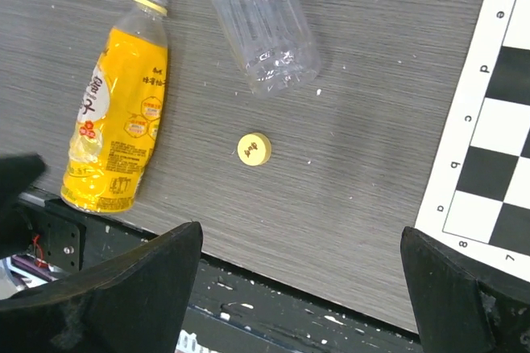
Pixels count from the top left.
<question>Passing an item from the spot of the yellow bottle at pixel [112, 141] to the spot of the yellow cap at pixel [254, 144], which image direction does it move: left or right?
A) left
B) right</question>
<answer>B</answer>
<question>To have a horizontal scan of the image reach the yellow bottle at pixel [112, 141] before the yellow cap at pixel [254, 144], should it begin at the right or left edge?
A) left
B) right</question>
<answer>A</answer>
